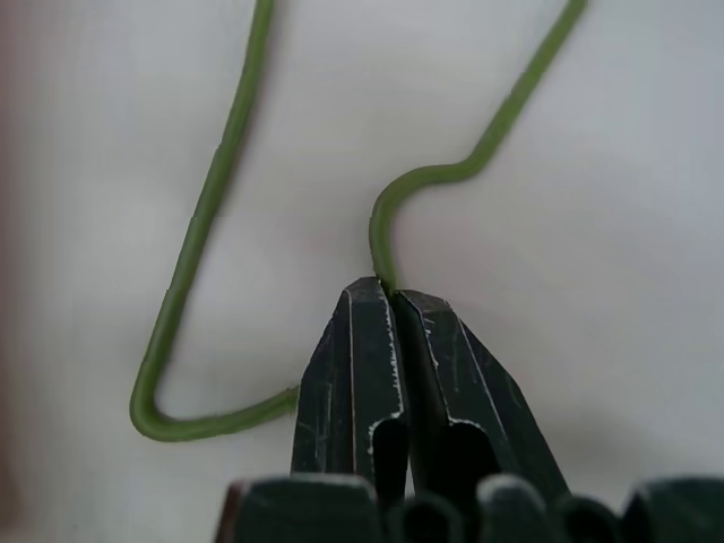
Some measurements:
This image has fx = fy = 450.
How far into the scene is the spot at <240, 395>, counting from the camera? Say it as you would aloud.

Four inches

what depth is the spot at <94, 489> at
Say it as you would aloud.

Four inches

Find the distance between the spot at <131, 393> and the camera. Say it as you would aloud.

Four inches

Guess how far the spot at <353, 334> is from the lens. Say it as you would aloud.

Three inches

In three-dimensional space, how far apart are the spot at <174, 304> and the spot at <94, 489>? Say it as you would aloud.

Two inches

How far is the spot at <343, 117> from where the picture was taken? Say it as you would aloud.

Four inches

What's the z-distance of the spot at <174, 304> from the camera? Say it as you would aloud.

Four inches

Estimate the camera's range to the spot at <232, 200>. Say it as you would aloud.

Four inches

